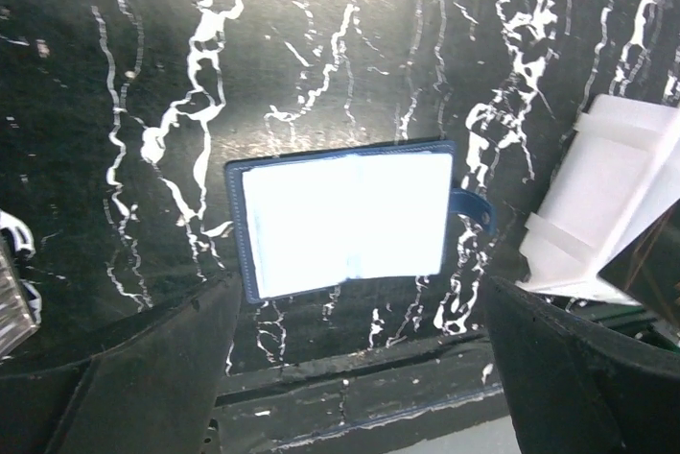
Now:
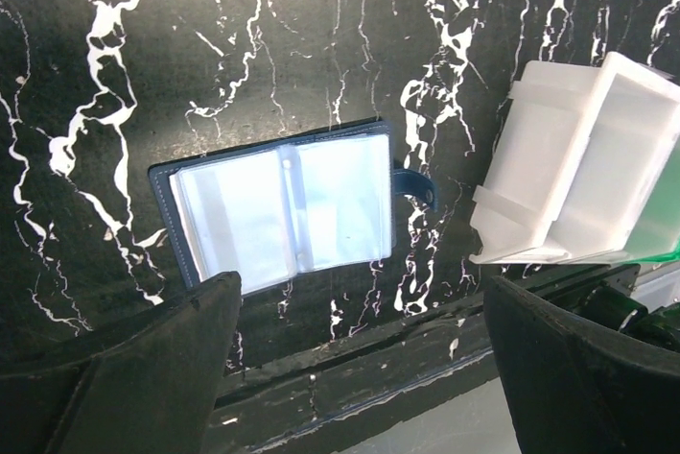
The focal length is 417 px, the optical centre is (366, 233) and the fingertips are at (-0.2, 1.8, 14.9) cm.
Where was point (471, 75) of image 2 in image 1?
[539, 103]
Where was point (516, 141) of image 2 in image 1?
[577, 173]
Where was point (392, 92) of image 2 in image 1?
[459, 114]
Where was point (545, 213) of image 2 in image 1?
[601, 248]
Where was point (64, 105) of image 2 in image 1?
[162, 99]
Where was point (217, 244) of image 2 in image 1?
[275, 242]
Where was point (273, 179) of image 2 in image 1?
[336, 186]
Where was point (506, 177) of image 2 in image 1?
[563, 207]
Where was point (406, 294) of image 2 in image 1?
[447, 312]
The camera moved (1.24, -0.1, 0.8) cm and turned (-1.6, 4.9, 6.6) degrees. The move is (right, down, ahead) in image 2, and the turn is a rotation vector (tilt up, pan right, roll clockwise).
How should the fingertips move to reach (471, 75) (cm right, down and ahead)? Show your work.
Same point in image 1: (539, 103)
Lens distortion: small
Without the rotation = (539, 103) rotated by (1.6, -4.9, -6.6) degrees = (484, 77)
Parallax in x = 484 - 471 = 13 px
Pixels from centre = 484 - 366 = 118 px
Depth = (focal length * move right - pixels from centre * move ahead) / parallax = (417 * 1.24 - 118 * 0.8) / 13 = (517.08 - 94.4) / 13 = 422.68 / 13 = 32.5 cm
Right of the camera = (x - centre x) * depth / focal length = (471 - 366) * 32.5 / 417 = 8.2 cm
Down from the camera = (y - centre y) * depth / focal length = (75 - 233) * 32.5 / 417 = -12.3 cm
From the fingertips = (right, down, depth) - fingertips = (8.2, -12.3, 32.5) - (-0.2, 1.8, 14.9) = (8.4, -14.1, 17.6) cm
Would the fingertips close on that exact spot? no
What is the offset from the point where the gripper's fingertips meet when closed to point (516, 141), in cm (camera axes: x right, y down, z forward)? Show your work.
Same point in image 1: (577, 173)
Lens distortion: small, but there's too little parallax to triangulate reliably
Estimated depth ~ 33.8 cm
Right of the camera = (x - centre x) * depth / focal length = (516 - 366) * 33.8 / 417 = 12.2 cm
Down from the camera = (y - centre y) * depth / focal length = (141 - 233) * 33.8 / 417 = -7.5 cm
From the fingertips = (right, down, depth) - fingertips = (12.2, -7.5, 33.8) - (-0.2, 1.8, 14.9) = (12.4, -9.3, 18.9) cm
Would the fingertips close on that exact spot? no
